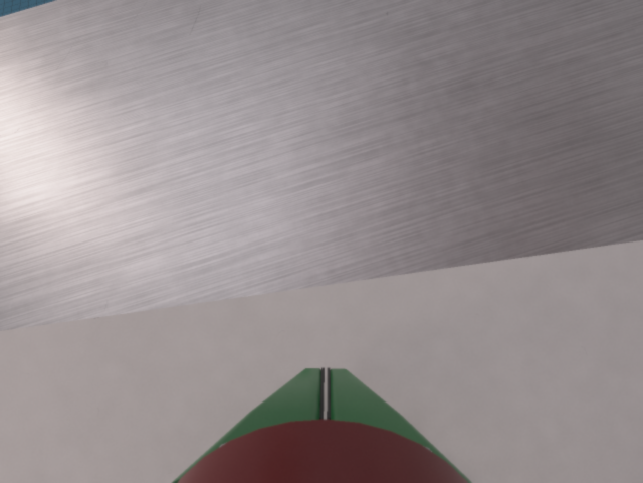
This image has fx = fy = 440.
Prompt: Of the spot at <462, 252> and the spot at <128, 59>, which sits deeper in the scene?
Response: spot at <128, 59>

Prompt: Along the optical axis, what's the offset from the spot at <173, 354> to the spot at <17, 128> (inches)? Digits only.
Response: 3.0

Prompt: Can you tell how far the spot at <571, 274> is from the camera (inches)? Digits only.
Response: 6.6

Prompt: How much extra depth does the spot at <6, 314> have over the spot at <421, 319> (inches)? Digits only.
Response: 1.0

